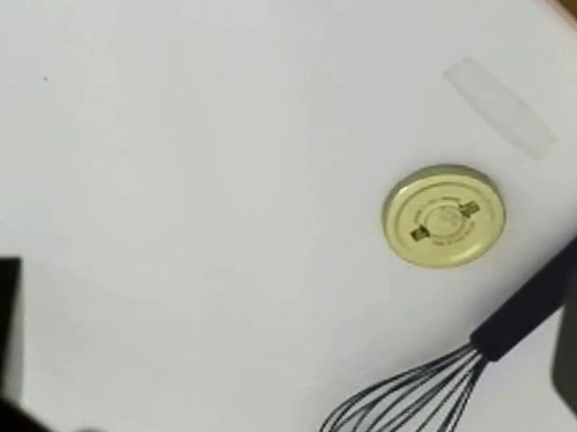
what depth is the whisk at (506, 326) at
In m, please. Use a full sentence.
Relative to the camera, the whisk at (506, 326) sits at a depth of 0.620m.
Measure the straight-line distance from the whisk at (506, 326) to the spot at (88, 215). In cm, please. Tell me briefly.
Straight-line distance, the whisk at (506, 326) to the spot at (88, 215): 25.7cm.
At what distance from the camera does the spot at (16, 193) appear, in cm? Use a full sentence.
In this image, the depth of the spot at (16, 193) is roughly 58.1cm.
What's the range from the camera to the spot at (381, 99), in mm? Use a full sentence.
From where the picture was taken, the spot at (381, 99) is about 560mm away.
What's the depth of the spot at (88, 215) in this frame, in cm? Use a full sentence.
From where the picture was taken, the spot at (88, 215) is about 59.3cm away.
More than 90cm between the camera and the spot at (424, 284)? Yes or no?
No.
